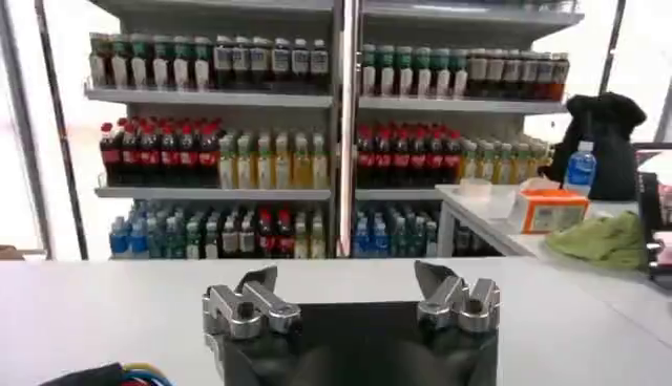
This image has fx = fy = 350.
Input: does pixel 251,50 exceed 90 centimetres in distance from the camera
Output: Yes.
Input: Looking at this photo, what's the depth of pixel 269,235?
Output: 140 centimetres.
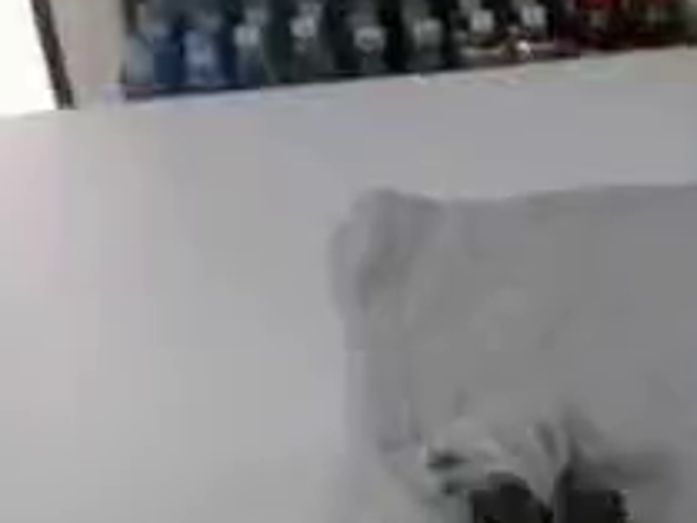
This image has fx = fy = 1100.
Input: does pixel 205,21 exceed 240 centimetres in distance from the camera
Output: No.
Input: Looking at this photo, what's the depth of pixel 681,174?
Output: 50 centimetres.
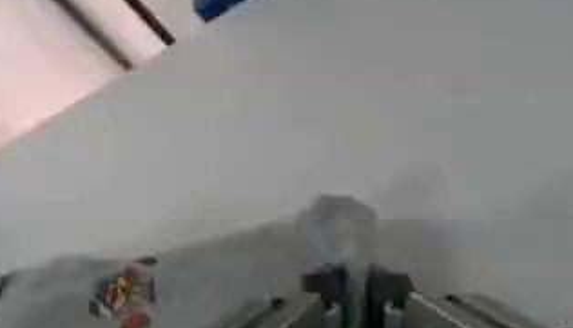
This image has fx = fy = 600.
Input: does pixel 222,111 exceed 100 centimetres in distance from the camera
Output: No.
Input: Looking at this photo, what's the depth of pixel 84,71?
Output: 232 centimetres.
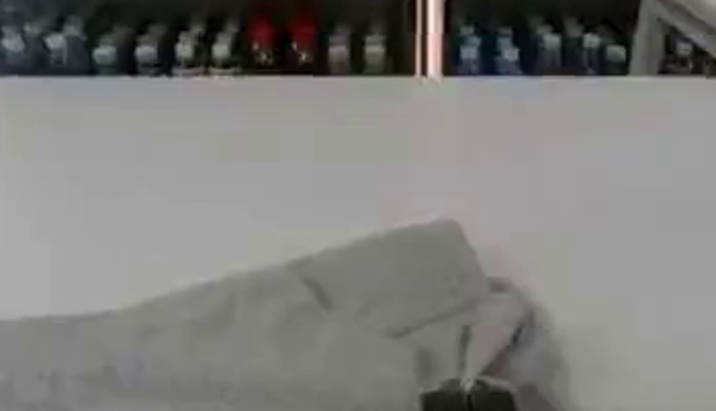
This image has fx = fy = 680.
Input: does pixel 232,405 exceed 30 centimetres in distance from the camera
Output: No.
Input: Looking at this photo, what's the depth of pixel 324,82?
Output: 57 centimetres.
